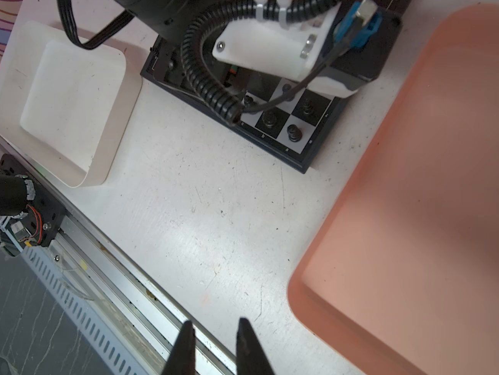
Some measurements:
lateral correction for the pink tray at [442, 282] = Right
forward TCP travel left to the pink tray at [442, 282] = 4 in
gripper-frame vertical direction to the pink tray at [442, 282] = Down
